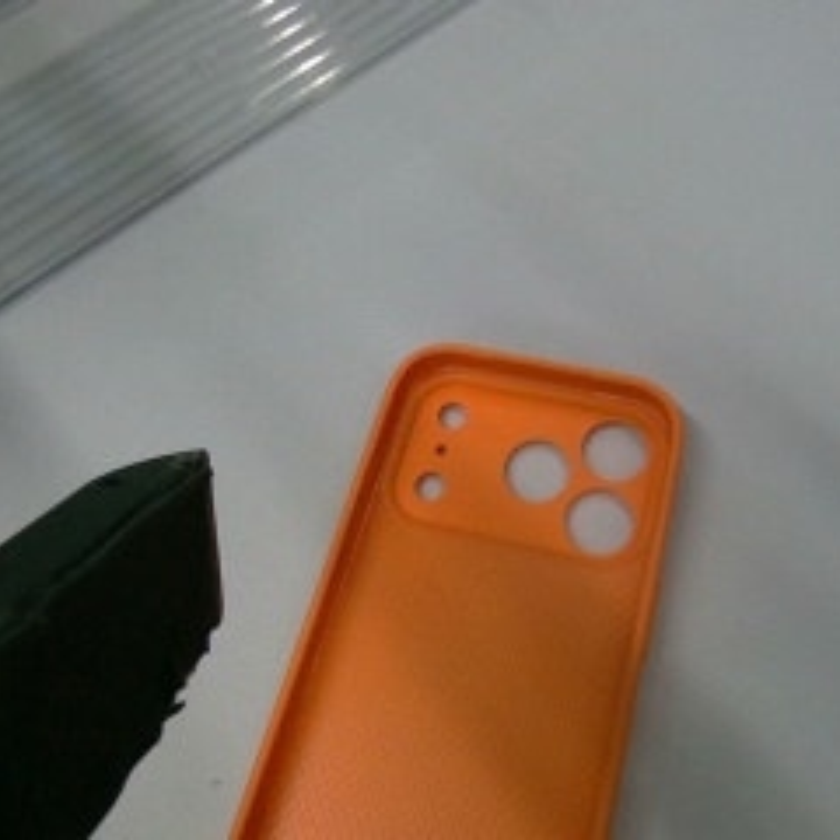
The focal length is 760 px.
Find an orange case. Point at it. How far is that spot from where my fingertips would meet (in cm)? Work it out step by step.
Where the fingertips would meet: pixel (570, 464), depth: about 11.2 cm
Orange case: pixel (456, 708), depth: about 17.2 cm
Ahead = object depth - fingertip depth = 17.2 - 11.2 = 6.0 cm
Right of the fingertips: about -2.1 cm
Down from the fingertips: about 5.9 cm
Distance = sqrt(ahead^2 + right^2 + down^2) = sqrt(6.0^2 + (-2.1)^2 + 5.9^2) = 8.7 cm
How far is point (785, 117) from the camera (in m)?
0.24
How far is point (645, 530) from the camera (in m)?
0.19
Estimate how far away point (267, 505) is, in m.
0.20
